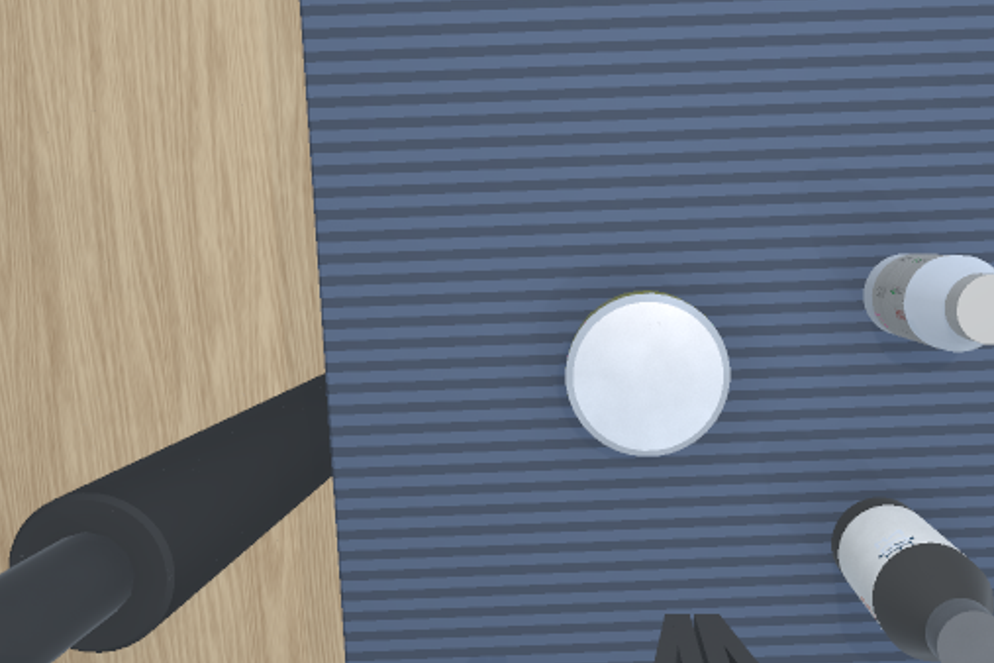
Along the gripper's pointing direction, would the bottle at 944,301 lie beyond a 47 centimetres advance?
Nope.
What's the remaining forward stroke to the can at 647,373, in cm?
27.6
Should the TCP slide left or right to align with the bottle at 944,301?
right
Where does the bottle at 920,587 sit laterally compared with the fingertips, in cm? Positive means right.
12.9
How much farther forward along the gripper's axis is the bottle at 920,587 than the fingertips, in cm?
21.0
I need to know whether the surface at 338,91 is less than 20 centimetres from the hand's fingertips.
Nope.
